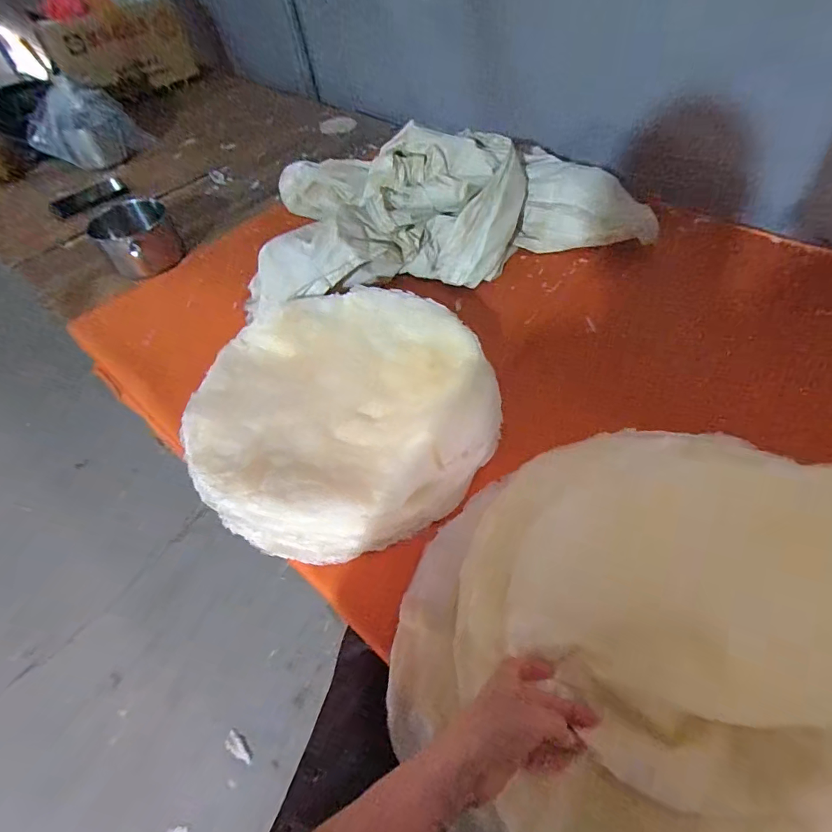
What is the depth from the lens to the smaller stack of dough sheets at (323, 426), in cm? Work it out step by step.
Opposite edges: (181, 420), (502, 420)
Physical size across the line of sight ~ 40.5 cm
Apparent size = 502 - 181 = 321 px
Focal length ~ 460 px
Depth = focal length * physical size / apparent size = 460 * 40.5 / 321 = 58.0 cm
